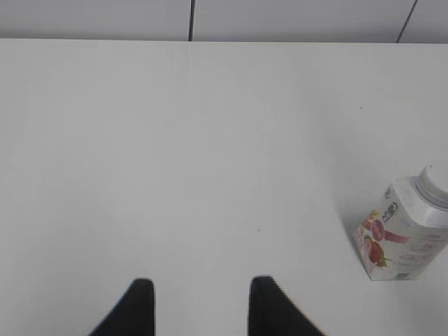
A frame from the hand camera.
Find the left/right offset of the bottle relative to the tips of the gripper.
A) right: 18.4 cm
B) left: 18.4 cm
A) right: 18.4 cm
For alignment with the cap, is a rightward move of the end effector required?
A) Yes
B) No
A) Yes
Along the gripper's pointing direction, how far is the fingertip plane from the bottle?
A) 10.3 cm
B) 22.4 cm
B) 22.4 cm
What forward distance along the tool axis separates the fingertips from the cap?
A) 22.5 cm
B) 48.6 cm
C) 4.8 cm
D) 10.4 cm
A) 22.5 cm
